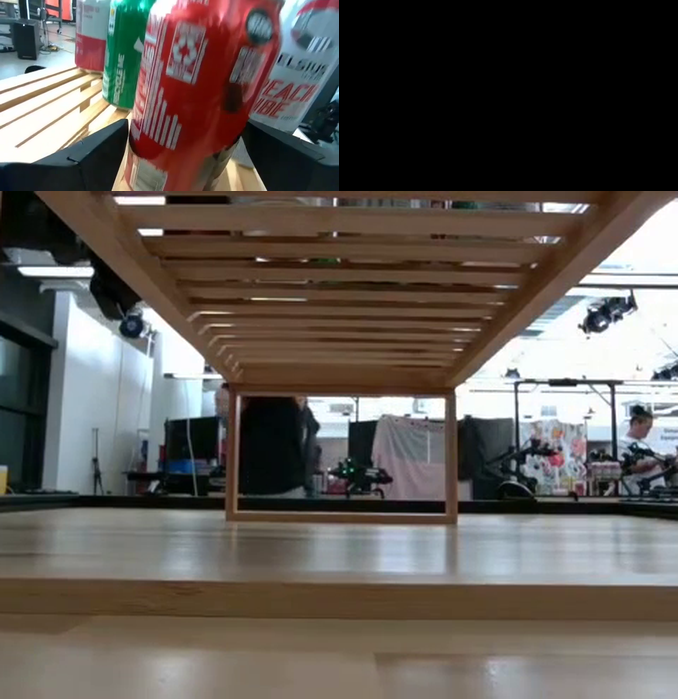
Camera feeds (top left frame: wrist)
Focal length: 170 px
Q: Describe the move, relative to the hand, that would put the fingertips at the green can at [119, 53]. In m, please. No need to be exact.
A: left by 0.06 meters, up by 0.04 meters, forward by 0.07 meters
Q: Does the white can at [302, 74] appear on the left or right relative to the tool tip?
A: right
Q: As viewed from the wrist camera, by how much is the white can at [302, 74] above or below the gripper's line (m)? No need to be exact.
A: up by 0.03 meters
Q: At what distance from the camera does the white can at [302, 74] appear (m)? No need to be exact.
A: 0.11 meters
